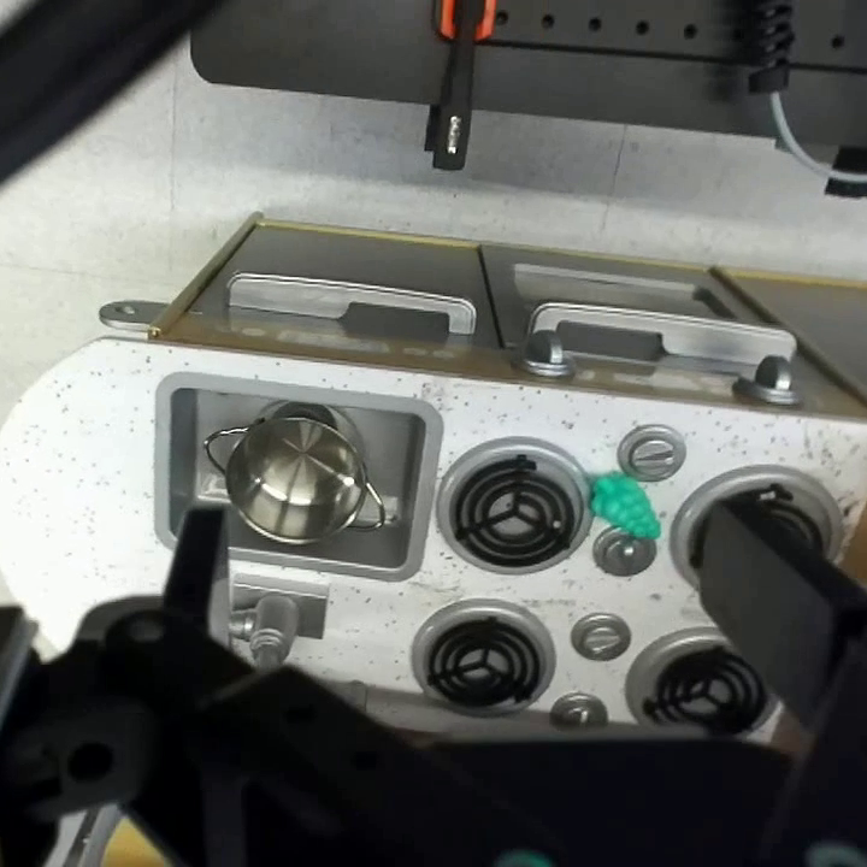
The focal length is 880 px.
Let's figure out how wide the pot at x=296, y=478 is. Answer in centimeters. 13.5 cm
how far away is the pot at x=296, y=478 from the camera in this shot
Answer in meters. 0.837 m
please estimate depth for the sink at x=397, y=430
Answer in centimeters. 80.3 cm
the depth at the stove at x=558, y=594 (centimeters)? 81.7 cm
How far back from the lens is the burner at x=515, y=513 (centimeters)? 78.1 cm
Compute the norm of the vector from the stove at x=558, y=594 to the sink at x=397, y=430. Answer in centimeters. 21.3 cm
